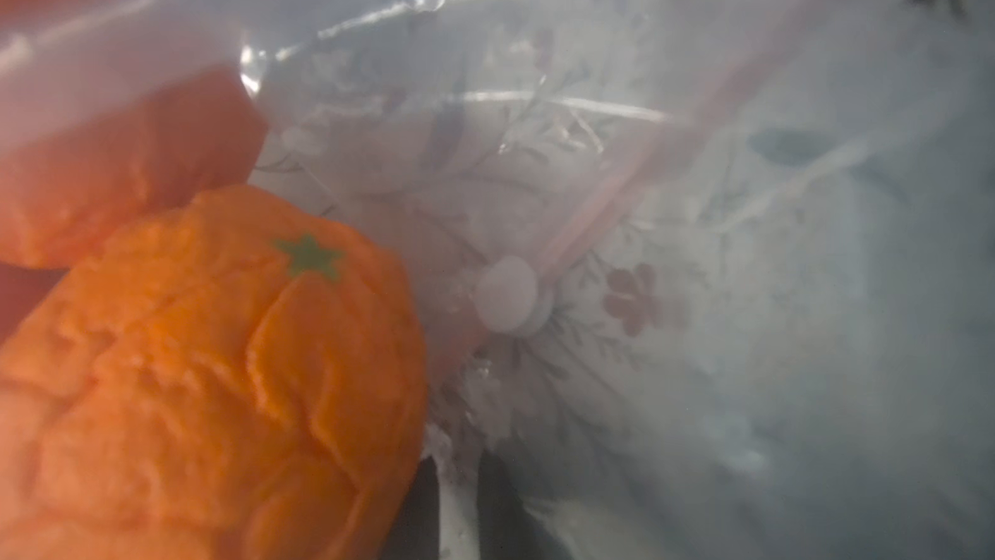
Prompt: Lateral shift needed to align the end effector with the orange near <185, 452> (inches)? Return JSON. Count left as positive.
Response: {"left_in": 1.5}

